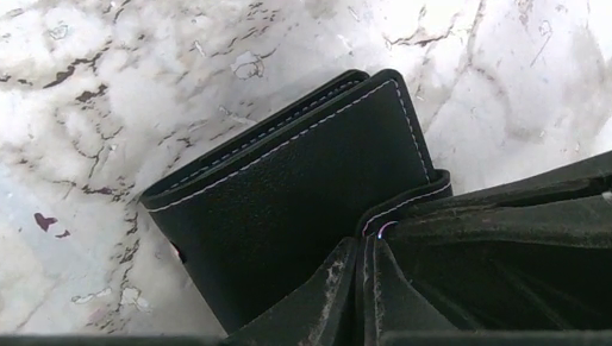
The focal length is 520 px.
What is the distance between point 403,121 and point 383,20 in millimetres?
35

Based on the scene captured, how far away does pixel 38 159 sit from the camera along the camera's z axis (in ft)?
0.41

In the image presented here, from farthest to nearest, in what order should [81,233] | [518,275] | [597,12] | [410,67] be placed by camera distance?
[597,12]
[410,67]
[81,233]
[518,275]

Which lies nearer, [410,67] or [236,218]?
[236,218]

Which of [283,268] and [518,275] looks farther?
[283,268]

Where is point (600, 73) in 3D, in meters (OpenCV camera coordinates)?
(0.137, -0.047, 0.223)

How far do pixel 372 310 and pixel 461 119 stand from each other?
115 millimetres

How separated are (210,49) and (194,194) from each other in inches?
1.50

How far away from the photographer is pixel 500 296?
4.62 inches

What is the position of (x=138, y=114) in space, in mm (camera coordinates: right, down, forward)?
(-40, -14, 133)

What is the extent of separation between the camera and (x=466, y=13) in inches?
7.03

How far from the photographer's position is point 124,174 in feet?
0.44

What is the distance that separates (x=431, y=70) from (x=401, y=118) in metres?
0.03

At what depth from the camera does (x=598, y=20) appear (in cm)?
21.7

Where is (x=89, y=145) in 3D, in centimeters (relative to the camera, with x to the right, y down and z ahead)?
(-5.0, -0.6, 13.0)

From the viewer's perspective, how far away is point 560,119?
213 millimetres

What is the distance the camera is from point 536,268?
10.6cm

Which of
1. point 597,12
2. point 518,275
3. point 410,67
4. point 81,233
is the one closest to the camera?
point 518,275

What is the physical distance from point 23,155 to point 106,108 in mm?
20

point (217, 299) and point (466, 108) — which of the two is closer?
point (217, 299)

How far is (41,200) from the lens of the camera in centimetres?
12.7

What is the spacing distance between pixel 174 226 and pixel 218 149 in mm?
23

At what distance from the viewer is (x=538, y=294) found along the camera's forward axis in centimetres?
10.8
